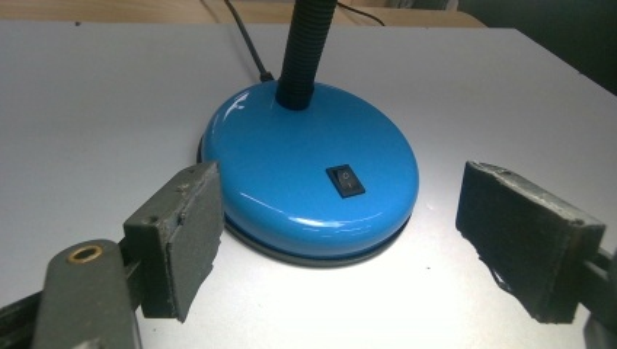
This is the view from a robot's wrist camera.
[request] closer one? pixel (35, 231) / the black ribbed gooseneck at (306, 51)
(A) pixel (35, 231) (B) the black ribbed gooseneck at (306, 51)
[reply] (A)
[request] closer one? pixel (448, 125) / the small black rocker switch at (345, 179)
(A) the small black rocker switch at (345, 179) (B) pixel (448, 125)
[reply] (A)
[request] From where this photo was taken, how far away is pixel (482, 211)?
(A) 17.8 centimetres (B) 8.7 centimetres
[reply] (B)
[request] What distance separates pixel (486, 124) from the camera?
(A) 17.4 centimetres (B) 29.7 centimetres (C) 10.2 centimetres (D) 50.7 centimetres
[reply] (B)
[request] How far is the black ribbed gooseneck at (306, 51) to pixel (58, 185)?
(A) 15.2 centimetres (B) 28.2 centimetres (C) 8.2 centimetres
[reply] (A)
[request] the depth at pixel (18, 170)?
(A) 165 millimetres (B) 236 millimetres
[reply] (A)
